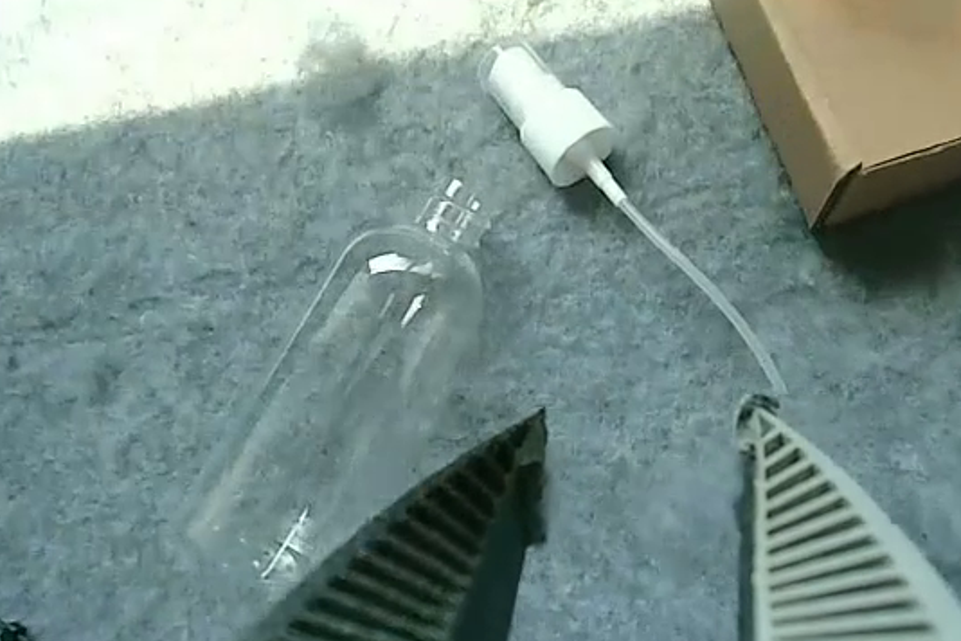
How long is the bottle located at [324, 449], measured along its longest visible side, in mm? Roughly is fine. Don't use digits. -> one hundred twenty-two millimetres
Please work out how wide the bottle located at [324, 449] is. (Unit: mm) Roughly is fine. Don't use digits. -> fifty millimetres
